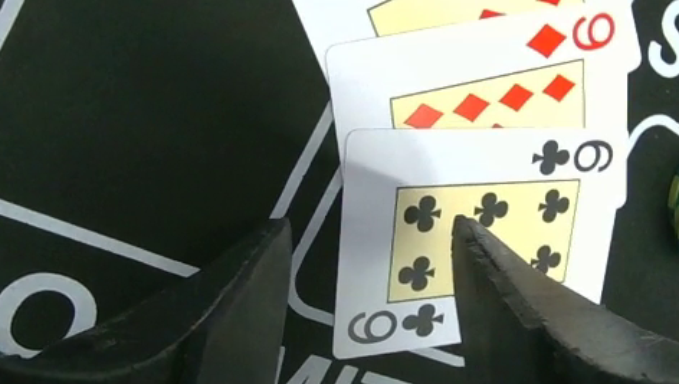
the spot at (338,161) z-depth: 15.3cm
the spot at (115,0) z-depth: 12.7cm
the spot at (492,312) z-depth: 10.0cm
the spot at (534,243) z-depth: 18.0cm
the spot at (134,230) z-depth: 14.3cm
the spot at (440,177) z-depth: 16.3cm
